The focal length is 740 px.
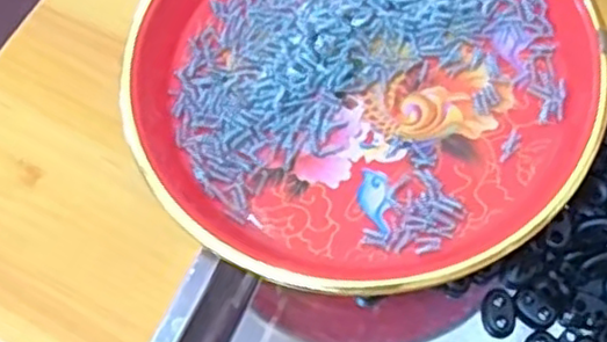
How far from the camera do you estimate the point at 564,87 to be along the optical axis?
1.149ft

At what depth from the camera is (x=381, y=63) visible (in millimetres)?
367

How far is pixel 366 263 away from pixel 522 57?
0.437ft

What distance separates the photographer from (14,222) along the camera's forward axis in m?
0.40

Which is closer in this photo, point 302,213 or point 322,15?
point 302,213

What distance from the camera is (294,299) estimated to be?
1.211ft

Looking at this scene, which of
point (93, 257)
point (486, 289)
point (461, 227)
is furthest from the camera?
point (93, 257)

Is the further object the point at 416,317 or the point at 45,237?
the point at 45,237

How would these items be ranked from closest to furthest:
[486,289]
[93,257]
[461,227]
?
1. [461,227]
2. [486,289]
3. [93,257]

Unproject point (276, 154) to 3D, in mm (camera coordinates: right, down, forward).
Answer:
(-12, -8, 352)

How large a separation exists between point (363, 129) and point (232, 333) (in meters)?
0.12

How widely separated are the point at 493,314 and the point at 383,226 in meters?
0.08

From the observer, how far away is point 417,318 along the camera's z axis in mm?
363

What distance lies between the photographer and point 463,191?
33.6 centimetres

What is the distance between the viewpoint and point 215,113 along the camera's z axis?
1.186 ft

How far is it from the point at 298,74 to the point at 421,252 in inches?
4.21

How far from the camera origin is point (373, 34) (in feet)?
1.22

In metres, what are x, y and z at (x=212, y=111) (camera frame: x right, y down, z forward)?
(-0.044, -0.029, 0.362)

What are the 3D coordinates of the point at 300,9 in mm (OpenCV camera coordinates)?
(-2, -84, 382)

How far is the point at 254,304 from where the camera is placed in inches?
14.43

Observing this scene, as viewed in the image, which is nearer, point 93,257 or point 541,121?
point 541,121

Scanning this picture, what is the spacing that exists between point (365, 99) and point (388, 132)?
0.071 feet

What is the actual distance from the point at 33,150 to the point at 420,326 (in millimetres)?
229
